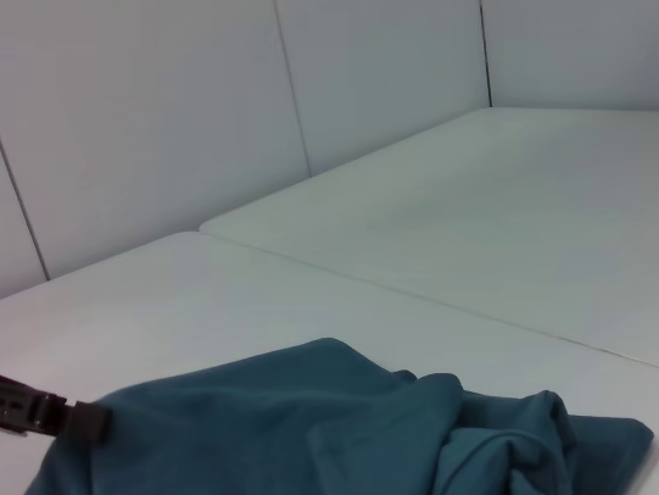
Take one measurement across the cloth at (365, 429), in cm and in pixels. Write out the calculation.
Physical size ≈ 30.6 cm
Opposite edges: (112, 429), (647, 429)
Size in pixels = 647 - 112 = 535 px
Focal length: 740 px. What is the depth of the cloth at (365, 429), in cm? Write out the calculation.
Depth = focal length * physical size / size in pixels = 740 * 30.6 / 535 = 42.3 cm
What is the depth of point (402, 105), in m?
1.143
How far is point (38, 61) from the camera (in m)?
0.813
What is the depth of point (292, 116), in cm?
102.7
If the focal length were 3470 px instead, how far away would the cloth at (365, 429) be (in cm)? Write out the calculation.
Depth = focal length * physical size / size in pixels = 3470 * 30.6 / 535 = 198.5 cm
